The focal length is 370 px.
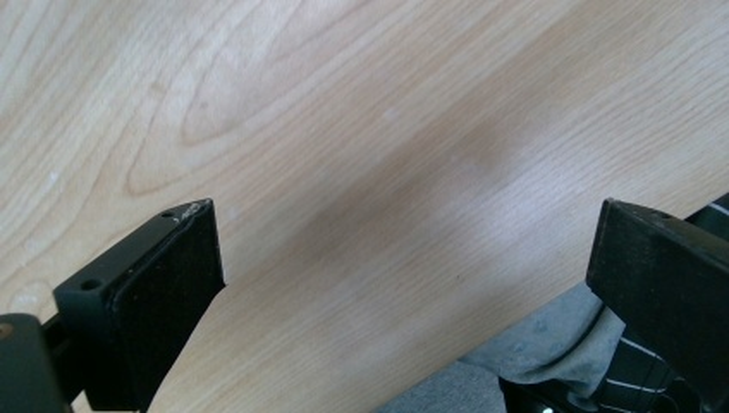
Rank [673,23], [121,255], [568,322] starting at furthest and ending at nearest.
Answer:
1. [568,322]
2. [673,23]
3. [121,255]

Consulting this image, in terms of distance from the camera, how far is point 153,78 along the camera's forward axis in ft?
0.383

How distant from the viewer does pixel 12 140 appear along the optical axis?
0.409 ft

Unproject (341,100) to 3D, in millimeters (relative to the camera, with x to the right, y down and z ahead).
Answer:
(-7, -33, 117)

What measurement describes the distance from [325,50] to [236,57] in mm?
28

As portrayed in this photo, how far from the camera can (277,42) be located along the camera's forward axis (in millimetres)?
112

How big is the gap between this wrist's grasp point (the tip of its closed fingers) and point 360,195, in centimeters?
2.0

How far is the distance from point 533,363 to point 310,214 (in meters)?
0.189

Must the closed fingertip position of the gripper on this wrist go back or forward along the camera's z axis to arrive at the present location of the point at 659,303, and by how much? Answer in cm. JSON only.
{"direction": "back", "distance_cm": 4.8}

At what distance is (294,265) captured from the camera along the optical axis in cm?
13.6

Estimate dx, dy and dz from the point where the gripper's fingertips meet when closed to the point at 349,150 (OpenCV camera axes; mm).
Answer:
(-15, -20, 10)

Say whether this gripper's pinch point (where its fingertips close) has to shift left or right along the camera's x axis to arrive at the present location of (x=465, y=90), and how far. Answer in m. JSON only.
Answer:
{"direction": "right", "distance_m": 0.021}

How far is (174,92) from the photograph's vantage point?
118 millimetres

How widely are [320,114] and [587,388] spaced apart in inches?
9.58

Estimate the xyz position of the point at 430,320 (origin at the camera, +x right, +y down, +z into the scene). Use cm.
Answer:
(2.5, 4.3, 14.1)

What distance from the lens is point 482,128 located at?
118 mm

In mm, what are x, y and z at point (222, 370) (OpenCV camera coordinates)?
(-59, 68, 153)

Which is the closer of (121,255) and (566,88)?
(121,255)

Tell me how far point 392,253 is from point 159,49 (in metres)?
0.100

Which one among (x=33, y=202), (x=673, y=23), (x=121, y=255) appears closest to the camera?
(x=121, y=255)

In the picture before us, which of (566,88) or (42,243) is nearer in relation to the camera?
(566,88)

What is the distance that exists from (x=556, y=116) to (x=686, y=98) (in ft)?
0.128

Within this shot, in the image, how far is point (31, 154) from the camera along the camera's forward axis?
126mm

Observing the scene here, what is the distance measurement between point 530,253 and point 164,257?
11.4 centimetres

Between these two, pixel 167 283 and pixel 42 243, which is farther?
pixel 42 243

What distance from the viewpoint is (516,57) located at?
0.365ft

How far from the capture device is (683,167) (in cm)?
11.9
